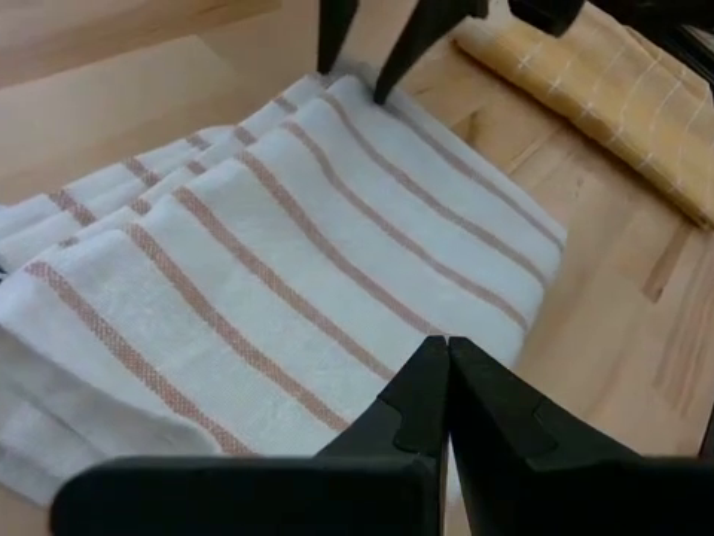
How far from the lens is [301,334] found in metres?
0.210

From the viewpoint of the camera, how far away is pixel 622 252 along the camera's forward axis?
0.322 meters

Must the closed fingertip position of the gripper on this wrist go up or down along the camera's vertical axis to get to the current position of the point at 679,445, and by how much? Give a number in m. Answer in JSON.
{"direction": "down", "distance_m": 0.081}

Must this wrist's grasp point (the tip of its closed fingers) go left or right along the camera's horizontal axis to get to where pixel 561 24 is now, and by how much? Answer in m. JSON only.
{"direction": "right", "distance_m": 0.080}

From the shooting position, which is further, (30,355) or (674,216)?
(674,216)

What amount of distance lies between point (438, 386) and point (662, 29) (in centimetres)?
58.8

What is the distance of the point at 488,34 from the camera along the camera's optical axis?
37.1 cm

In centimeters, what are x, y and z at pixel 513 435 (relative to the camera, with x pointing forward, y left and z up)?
(6.1, -2.1, -2.2)

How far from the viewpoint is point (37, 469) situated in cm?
17.2

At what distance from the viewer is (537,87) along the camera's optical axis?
369mm

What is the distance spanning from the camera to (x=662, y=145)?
1.236 ft

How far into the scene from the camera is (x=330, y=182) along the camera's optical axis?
0.837 feet

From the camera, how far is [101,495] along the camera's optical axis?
0.121ft

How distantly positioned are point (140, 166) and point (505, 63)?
0.279 m

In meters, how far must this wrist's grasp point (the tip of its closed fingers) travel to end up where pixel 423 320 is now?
0.128

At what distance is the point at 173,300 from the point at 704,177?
0.418m

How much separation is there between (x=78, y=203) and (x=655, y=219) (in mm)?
375

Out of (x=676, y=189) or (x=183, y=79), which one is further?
(x=676, y=189)

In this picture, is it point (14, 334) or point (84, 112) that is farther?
point (84, 112)

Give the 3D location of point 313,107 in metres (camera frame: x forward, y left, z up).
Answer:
(0.269, 0.024, 0.088)

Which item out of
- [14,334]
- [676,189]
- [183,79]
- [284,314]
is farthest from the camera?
[676,189]

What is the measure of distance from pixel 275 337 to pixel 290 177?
0.267 feet

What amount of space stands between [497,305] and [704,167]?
0.924 ft

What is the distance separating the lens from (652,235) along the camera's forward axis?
1.123 ft

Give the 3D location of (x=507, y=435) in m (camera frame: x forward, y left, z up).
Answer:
(0.062, -0.020, -0.022)

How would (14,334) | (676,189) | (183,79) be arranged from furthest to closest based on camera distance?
1. (676,189)
2. (183,79)
3. (14,334)

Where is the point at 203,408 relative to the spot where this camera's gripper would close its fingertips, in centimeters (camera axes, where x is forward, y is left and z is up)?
(7.1, 7.6, -3.1)
